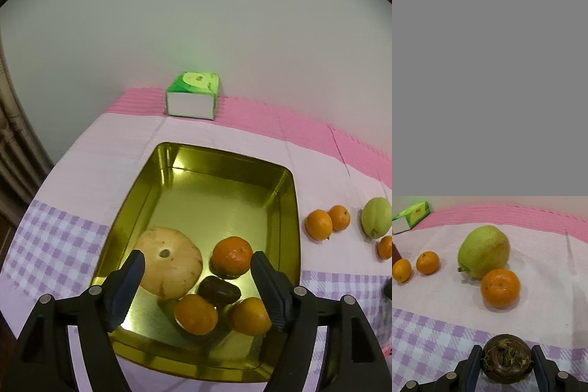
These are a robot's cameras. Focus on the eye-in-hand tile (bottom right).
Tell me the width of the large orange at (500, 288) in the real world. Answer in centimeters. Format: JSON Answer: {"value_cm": 4.0}
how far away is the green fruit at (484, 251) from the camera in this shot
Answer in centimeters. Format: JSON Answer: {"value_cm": 13.6}
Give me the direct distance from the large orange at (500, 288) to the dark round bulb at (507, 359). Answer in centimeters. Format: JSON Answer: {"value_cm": 6.7}
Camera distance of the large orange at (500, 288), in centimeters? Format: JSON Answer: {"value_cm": 13.2}
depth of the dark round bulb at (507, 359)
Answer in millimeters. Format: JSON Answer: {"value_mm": 98}
